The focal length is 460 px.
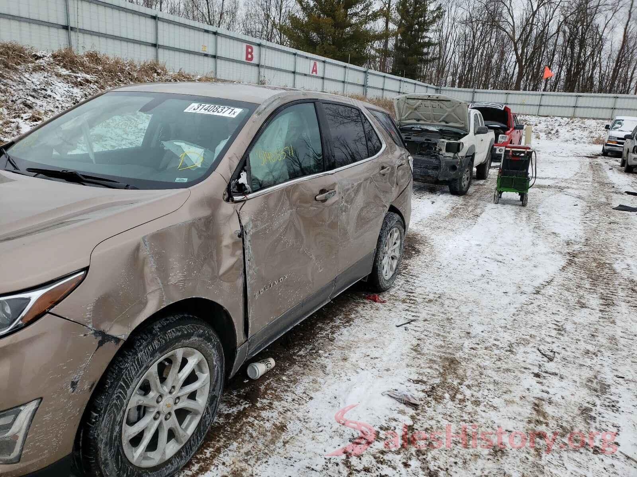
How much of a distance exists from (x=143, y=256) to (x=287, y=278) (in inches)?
44.2

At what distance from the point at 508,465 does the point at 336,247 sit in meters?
1.78

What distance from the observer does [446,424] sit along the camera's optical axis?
2791 millimetres

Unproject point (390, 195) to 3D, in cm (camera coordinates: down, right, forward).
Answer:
(-43, 71, 453)

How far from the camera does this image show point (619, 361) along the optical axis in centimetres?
362

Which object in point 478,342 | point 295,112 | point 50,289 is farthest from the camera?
point 478,342

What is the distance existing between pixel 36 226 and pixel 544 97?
4326 cm

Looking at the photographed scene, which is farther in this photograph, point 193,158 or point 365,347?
point 365,347

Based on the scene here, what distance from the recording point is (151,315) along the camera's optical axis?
2.01 metres

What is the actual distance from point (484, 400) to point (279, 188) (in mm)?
1941

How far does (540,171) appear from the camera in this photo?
14.7 metres

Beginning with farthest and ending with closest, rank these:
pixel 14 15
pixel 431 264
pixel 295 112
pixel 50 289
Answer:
pixel 14 15 > pixel 431 264 > pixel 295 112 > pixel 50 289

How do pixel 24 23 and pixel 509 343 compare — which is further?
pixel 24 23

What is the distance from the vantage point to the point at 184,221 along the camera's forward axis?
214cm

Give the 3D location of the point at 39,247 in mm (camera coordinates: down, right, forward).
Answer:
(34, -1028, 1692)

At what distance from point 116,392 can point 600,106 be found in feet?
143

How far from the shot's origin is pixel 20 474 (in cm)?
159

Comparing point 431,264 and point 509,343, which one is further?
point 431,264

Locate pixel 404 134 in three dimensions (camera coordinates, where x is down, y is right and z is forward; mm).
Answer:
(-2419, 2011, 10727)

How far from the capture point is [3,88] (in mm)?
8984

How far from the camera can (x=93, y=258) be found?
1746 millimetres

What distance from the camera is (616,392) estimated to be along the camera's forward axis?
3.20 m

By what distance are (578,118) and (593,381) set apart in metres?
39.8
